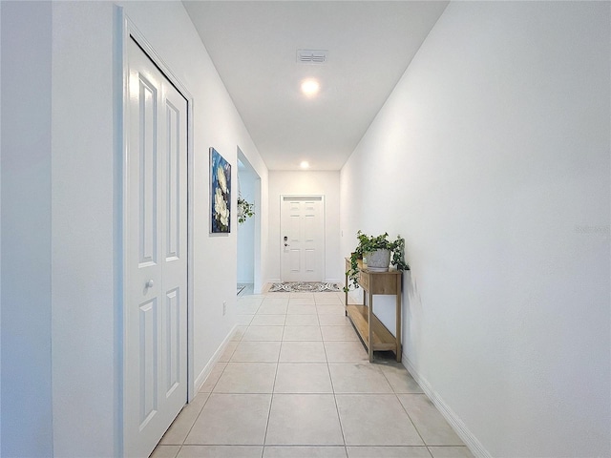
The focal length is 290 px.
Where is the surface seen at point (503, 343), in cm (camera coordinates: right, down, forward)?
(85, 50, 125)

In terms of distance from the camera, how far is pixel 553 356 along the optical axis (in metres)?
1.02

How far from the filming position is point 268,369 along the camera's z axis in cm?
233

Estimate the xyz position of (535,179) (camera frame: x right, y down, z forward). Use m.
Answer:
(0.87, -0.19, 1.10)

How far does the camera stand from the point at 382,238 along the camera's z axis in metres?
2.68

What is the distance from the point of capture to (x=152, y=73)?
4.70 feet

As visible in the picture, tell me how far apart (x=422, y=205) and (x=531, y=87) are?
41.7 inches

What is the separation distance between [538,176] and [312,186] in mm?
5332

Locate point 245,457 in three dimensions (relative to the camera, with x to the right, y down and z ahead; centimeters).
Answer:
(-29, 112, 142)

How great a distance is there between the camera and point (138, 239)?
4.30 feet

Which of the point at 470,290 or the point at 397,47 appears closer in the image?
the point at 470,290

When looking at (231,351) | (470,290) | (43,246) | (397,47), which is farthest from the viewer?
(231,351)

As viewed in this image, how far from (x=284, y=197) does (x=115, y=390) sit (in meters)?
5.36

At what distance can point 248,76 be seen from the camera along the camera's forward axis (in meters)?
2.56

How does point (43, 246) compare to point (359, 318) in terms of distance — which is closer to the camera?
point (43, 246)

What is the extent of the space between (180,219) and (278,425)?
1.32m

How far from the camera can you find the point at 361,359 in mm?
2527

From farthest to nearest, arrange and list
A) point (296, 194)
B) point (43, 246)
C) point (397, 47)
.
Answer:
point (296, 194) > point (397, 47) > point (43, 246)

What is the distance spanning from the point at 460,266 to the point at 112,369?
1699 millimetres

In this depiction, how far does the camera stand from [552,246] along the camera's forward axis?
102 cm

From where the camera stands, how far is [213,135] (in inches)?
94.8

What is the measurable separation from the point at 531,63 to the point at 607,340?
100 centimetres

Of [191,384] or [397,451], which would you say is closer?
[397,451]
